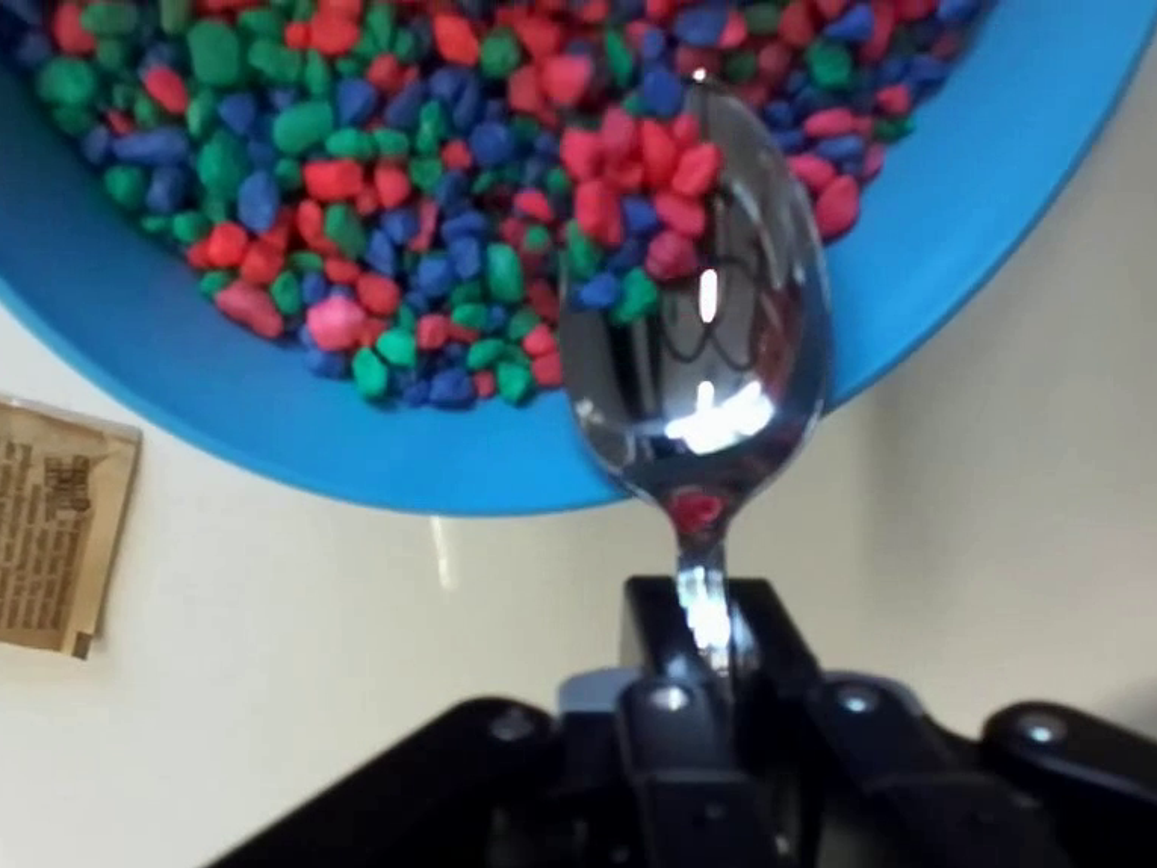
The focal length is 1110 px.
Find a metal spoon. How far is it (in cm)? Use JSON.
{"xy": [699, 383], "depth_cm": 16.6}
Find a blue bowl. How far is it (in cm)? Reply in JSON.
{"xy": [6, 191], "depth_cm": 14.7}
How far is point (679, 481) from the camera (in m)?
0.17
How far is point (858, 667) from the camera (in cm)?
31.3
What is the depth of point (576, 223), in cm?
17.5
